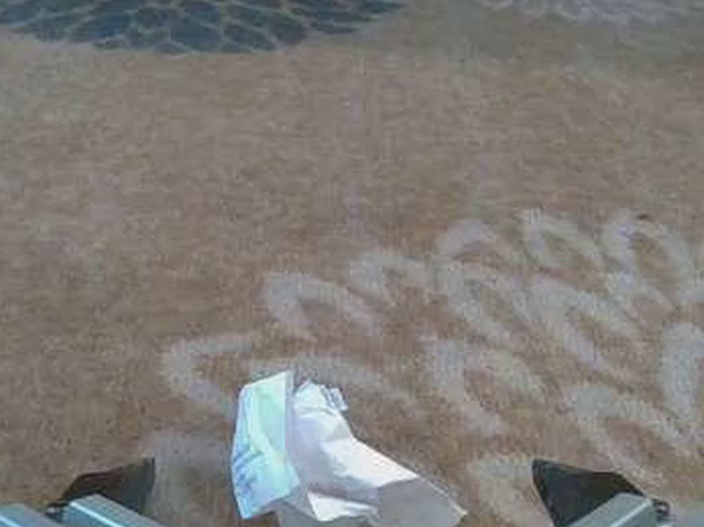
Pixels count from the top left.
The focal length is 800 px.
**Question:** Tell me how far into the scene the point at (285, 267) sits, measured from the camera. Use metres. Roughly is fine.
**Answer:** 0.35m.

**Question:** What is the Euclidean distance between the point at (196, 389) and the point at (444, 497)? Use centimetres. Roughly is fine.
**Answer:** 10cm.

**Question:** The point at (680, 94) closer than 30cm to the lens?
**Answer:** No.

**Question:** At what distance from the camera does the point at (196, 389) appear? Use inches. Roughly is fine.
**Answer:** 11in.

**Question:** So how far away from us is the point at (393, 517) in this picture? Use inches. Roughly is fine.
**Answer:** 9in.

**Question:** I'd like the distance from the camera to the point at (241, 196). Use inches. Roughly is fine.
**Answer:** 15in.

